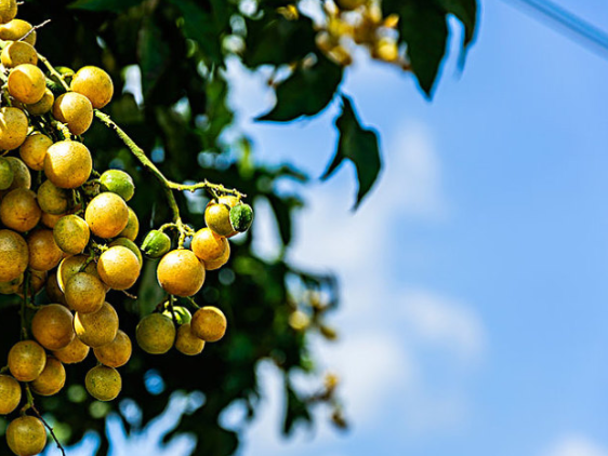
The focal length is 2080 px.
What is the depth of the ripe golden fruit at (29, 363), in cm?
105.4
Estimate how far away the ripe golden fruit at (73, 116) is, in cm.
104.7
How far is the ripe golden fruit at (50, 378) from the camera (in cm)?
107.7
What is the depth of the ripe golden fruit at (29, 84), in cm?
103.5
